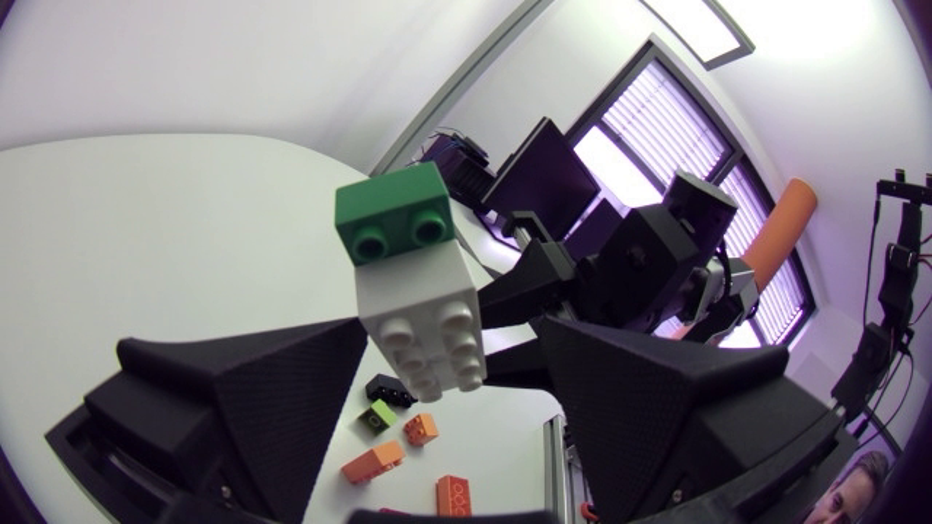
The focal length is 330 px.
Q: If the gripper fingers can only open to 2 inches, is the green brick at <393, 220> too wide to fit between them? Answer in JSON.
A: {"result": false}
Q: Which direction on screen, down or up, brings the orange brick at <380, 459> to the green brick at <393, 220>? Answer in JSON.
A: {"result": "up"}
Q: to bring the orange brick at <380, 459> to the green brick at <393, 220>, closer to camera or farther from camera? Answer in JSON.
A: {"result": "closer"}
